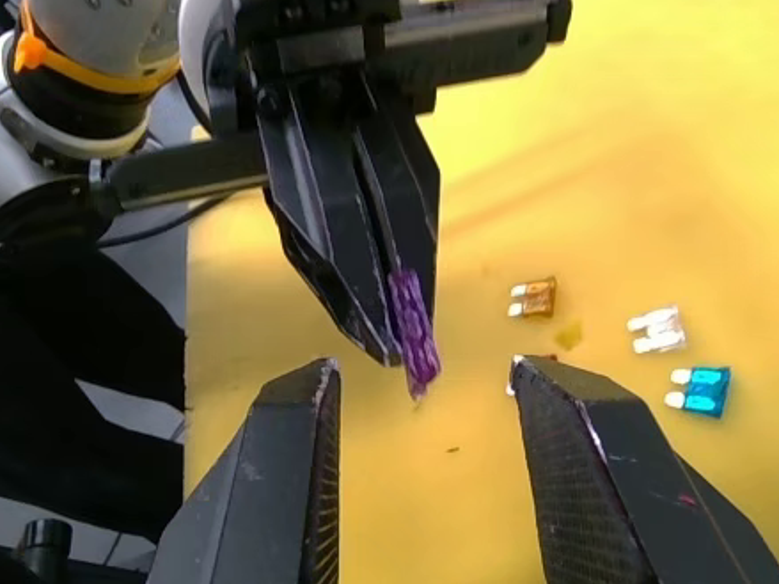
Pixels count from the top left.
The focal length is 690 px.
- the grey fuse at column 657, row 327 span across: 0.7 inches.
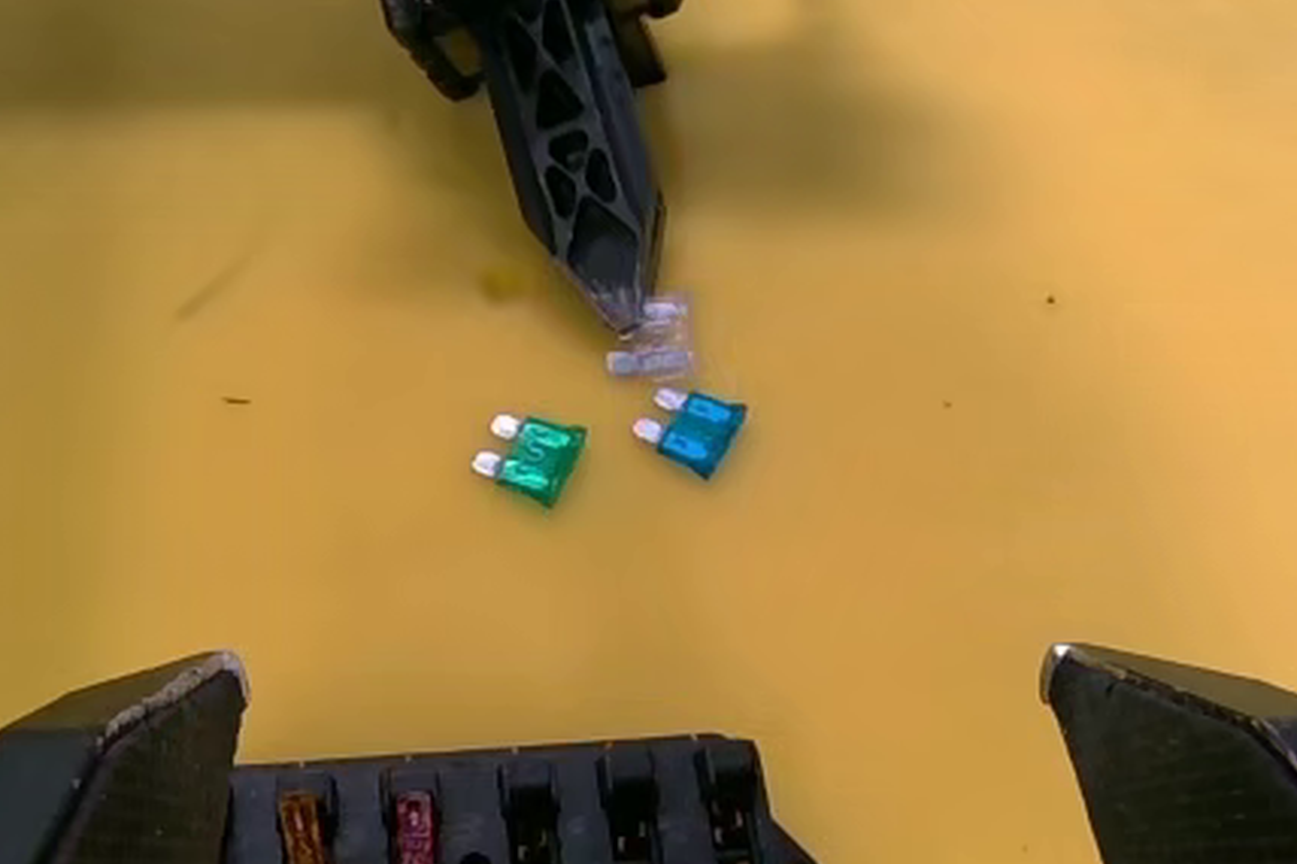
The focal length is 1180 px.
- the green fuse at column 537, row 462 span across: 0.7 inches.
